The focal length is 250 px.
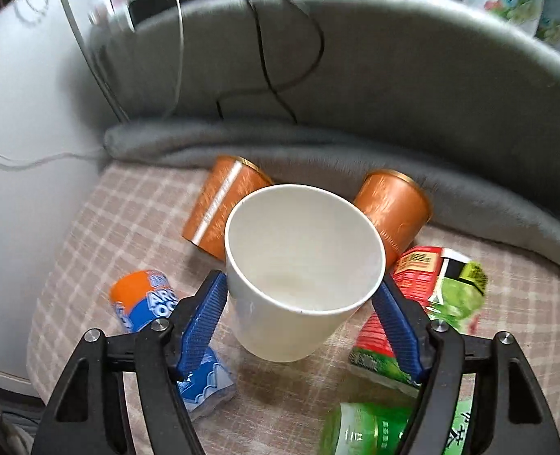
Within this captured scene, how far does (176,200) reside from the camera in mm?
281

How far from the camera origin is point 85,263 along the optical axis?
259 millimetres

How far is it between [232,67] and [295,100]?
74 millimetres

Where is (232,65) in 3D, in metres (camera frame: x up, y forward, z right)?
(0.159, 0.209, -0.050)

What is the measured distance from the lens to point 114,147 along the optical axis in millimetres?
318

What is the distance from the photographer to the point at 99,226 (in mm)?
287

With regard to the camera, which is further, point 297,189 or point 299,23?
point 299,23

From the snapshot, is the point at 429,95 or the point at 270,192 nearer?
the point at 270,192

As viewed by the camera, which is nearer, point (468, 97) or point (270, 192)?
point (270, 192)

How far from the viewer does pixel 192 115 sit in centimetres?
29.6

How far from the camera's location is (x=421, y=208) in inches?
6.25

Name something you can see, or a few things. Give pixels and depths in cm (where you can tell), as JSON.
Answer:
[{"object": "green bottle", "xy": [369, 442]}, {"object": "grey blanket", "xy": [377, 116], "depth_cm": 19.8}, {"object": "white paper cup", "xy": [300, 271], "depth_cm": 13.8}]

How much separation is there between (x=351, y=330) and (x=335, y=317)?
116 mm

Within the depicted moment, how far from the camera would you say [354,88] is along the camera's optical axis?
18.4cm

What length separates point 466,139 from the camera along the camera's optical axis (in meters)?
0.170

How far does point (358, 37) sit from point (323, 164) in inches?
4.66

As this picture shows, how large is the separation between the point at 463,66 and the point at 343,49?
9.8 centimetres

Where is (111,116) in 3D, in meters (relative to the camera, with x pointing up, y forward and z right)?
(0.203, 0.367, -0.328)
